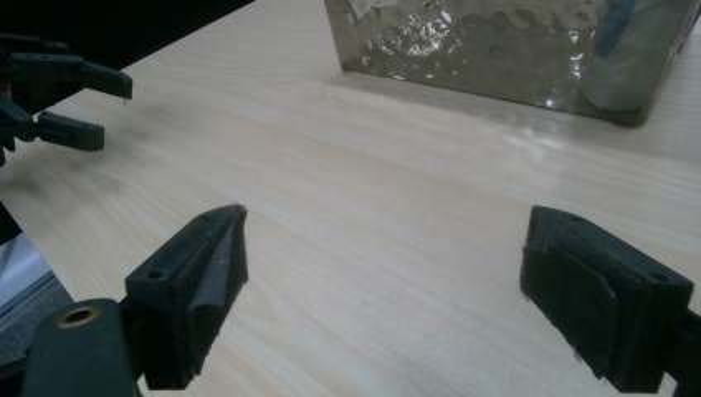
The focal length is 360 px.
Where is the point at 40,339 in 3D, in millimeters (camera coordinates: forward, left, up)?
(55, 48, -22)

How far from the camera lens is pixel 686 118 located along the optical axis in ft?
0.73

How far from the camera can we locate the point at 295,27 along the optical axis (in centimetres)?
49.7

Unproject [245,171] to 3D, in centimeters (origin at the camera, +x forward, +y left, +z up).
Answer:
(27.9, 8.1, 2.1)

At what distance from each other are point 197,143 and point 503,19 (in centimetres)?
26.5

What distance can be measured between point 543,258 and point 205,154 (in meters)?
0.28

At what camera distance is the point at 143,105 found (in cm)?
41.6

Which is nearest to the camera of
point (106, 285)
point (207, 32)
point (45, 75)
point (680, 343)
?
point (680, 343)

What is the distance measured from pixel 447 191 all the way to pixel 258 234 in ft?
0.40

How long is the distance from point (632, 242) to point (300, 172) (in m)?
0.20

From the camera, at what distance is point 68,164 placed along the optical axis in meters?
0.35

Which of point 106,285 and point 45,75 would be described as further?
point 45,75

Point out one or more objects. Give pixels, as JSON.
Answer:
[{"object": "clear bin", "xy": [496, 50]}]

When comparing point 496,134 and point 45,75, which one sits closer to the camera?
point 496,134

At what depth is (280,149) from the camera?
11.43 inches

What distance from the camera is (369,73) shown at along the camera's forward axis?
0.34 meters

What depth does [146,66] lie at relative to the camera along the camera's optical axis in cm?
51.4

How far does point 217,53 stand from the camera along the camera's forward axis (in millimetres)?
487
